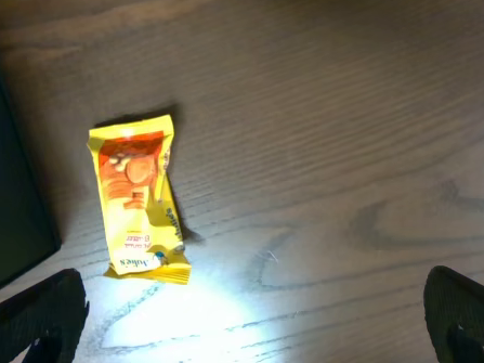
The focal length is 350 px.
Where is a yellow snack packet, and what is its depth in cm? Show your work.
Pixel: (130, 145)
Endpoints: (129, 124), (147, 278)
Apparent size = √((147 - 129)² + (278 - 124)²) = 155 px
Real size ≈ 11.1 cm
Distance from the camera = focal length · real size / apparent size = 350 · 11.1 / 155 = 25.1 cm
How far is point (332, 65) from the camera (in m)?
0.267
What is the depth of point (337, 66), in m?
0.267
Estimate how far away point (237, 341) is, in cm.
28.6
